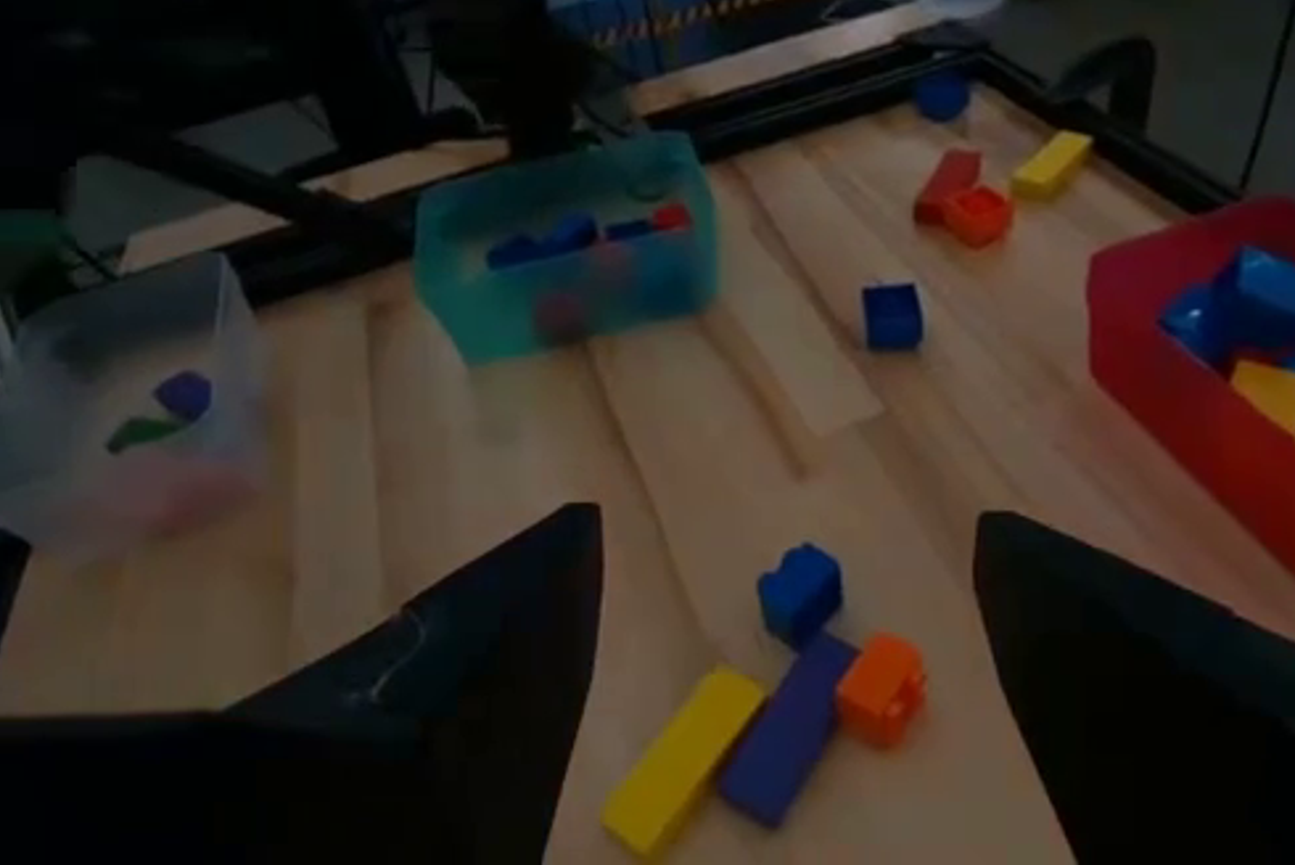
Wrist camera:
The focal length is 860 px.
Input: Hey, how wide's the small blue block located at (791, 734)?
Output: That'd be about 28 mm.
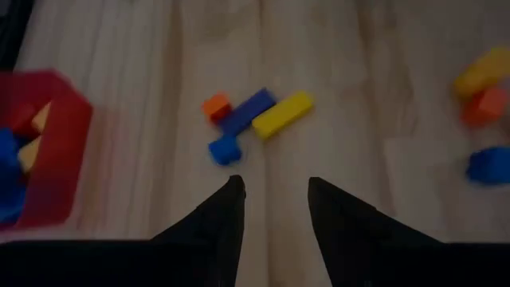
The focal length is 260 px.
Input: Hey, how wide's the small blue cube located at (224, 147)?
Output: That'd be about 31 mm.
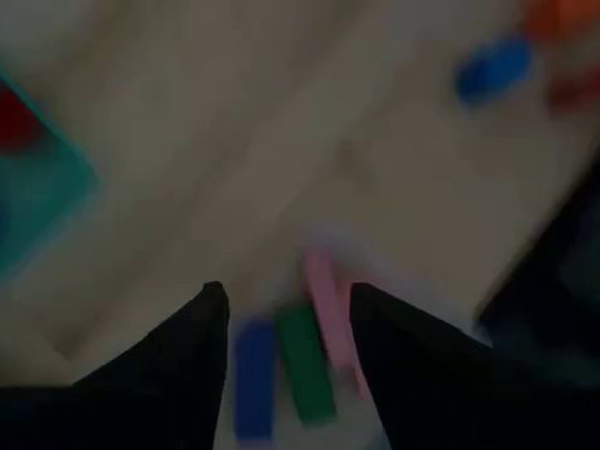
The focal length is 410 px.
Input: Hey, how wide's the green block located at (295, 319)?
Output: That'd be about 26 mm.
